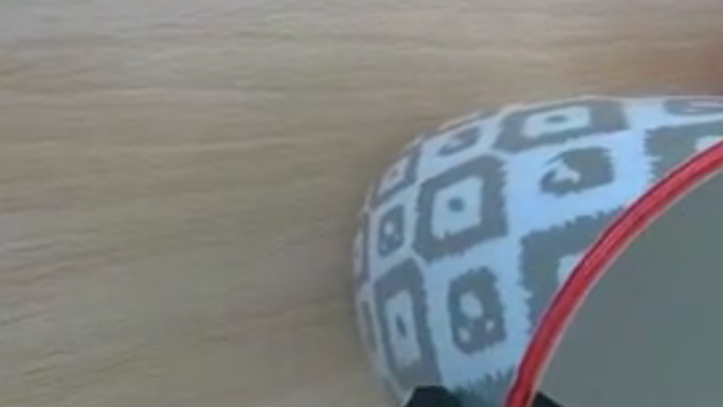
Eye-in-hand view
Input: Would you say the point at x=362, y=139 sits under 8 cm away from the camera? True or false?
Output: false
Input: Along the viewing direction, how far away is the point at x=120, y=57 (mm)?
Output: approx. 178 mm
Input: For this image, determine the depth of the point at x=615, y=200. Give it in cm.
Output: approx. 9.4 cm
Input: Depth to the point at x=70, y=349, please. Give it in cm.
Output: approx. 17.7 cm
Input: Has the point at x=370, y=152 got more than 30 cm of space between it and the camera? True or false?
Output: false
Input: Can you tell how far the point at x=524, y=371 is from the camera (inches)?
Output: approx. 3.5 in
